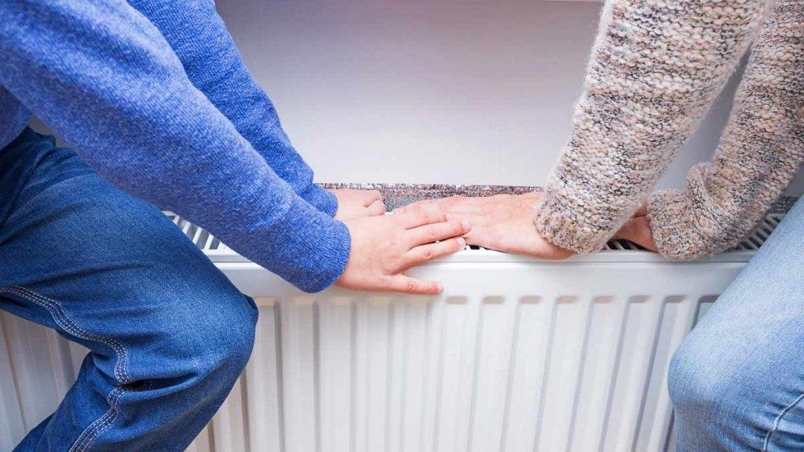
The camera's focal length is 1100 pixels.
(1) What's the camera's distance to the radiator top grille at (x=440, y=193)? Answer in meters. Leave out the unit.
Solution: 1.227
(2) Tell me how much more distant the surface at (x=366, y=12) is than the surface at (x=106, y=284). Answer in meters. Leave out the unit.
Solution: 0.221
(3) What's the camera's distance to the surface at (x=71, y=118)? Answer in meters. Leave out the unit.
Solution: 0.769
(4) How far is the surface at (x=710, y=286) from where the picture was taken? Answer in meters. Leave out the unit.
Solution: 1.060
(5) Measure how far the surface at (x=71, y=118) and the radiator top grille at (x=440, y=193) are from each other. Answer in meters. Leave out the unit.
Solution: 0.535
